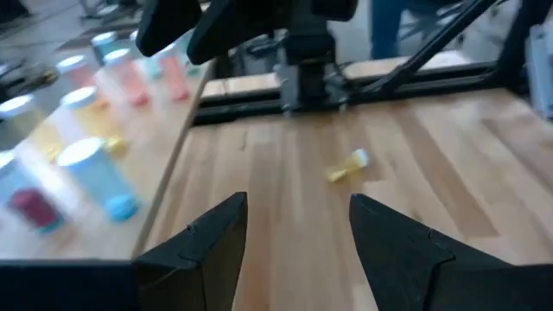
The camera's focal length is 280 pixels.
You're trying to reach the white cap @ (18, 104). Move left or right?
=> From what I can see, left.
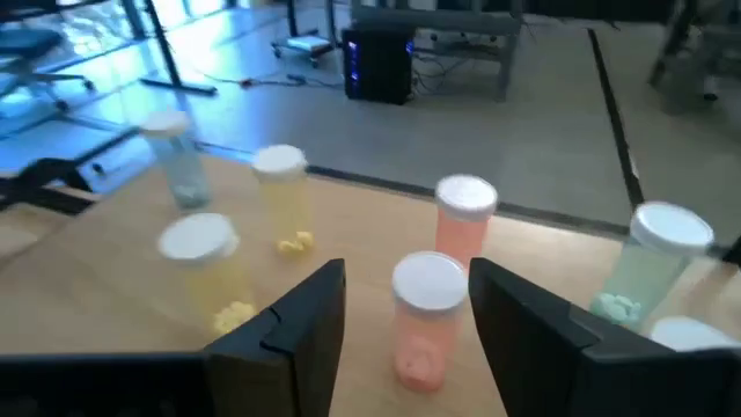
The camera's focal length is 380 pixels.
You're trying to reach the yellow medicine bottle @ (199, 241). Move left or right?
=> From what I can see, left.
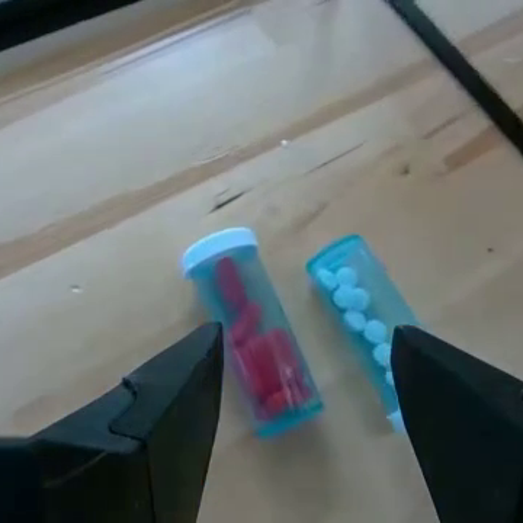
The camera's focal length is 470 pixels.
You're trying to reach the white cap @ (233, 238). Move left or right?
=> From what I can see, left.
